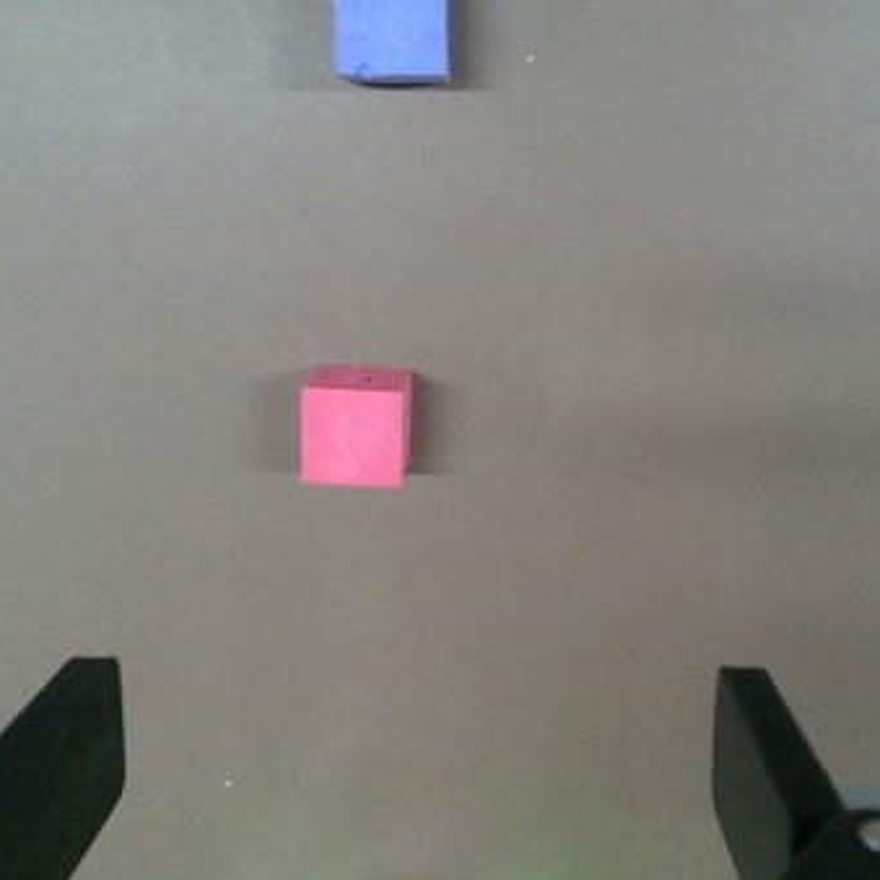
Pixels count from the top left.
> Does the end effector need a leftward or rightward shift to align with the pinkish-red cube at (356, 427)?
Left.
> Would moving the gripper 20 centimetres in its pointing direction leave it still before the pinkish-red cube at (356, 427)?
Yes.
